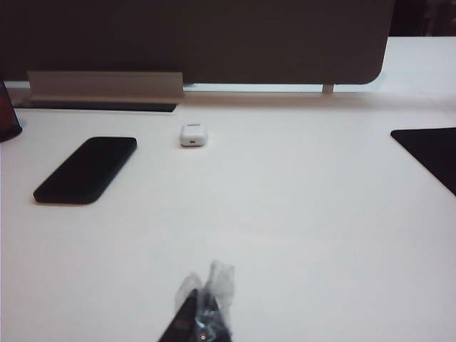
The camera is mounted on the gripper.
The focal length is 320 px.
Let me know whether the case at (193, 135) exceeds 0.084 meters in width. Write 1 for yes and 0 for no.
0
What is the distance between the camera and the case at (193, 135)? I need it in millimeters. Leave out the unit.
509
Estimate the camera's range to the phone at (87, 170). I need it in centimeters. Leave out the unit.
44.1
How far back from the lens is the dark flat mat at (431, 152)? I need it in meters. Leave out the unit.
0.473
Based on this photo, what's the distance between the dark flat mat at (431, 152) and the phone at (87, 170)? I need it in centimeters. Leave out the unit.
48.7
